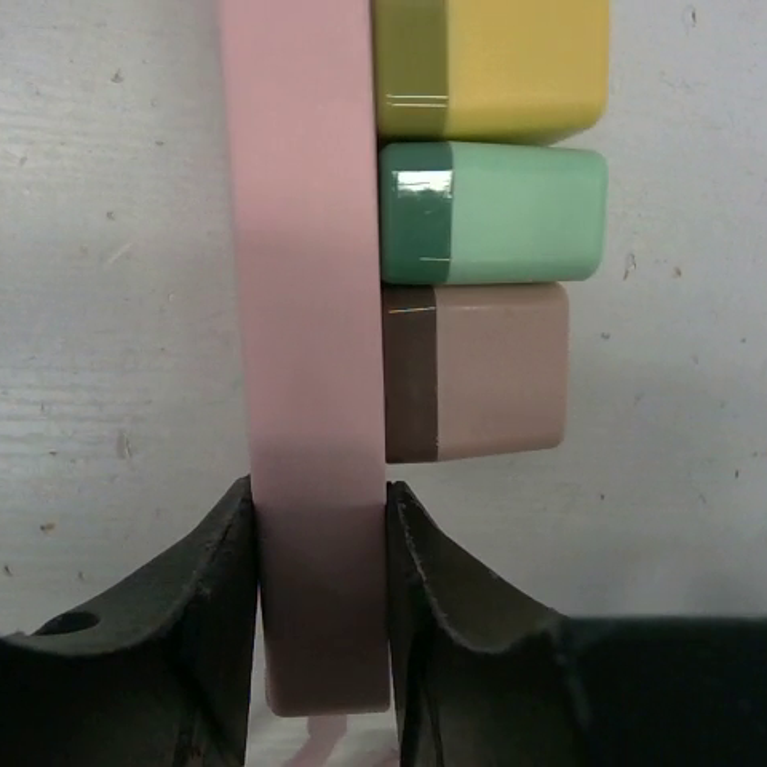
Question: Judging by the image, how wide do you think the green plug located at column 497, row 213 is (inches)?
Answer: About 1.0 inches.

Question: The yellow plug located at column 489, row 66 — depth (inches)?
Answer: I'd estimate 4.4 inches.

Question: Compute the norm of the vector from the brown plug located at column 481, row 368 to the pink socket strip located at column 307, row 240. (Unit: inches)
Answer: Roughly 1.9 inches.

